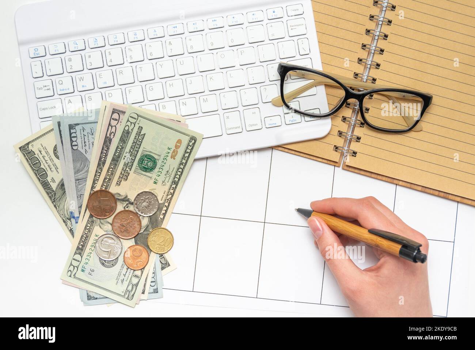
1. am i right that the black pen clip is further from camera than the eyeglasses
No
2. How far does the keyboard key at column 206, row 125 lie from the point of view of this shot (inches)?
17.1 in
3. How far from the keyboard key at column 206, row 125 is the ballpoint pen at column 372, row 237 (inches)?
6.7 in
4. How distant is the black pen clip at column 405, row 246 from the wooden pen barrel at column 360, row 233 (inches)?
1.5 in
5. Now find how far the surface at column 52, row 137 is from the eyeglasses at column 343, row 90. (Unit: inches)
10.4 in
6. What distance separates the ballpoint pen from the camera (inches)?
15.7 in
